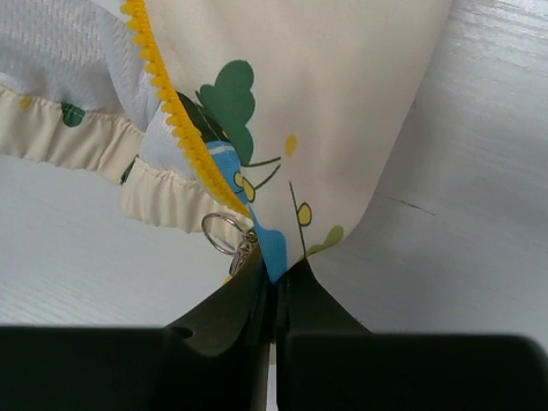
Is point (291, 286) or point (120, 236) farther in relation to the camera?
point (120, 236)

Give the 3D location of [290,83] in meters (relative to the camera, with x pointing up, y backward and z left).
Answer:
(0.027, -0.101, -0.004)

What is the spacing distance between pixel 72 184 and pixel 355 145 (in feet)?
0.479

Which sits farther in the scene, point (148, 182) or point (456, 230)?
point (148, 182)

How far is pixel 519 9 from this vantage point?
12.6cm

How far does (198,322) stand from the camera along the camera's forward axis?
0.269ft

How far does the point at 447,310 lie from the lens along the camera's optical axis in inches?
6.27

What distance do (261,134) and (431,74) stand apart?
7.2 centimetres

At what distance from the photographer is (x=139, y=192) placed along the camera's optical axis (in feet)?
0.572

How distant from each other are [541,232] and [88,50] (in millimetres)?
166

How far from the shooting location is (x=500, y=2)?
12.8 cm

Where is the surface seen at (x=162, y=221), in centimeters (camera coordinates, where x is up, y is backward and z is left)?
(-0.6, -17.6, 4.3)

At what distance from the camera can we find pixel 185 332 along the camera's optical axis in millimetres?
74

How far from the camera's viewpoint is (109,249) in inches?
8.27

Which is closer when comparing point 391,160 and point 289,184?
point 289,184

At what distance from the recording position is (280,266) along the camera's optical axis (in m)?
0.106

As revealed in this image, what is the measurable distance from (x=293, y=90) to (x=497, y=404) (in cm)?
8.2

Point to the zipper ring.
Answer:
(228, 234)
